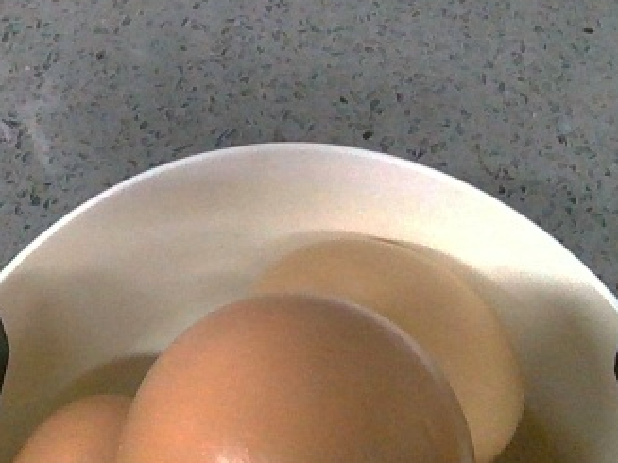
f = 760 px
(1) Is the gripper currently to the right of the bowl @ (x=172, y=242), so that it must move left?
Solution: Yes
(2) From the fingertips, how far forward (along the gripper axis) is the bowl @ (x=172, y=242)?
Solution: 37 millimetres
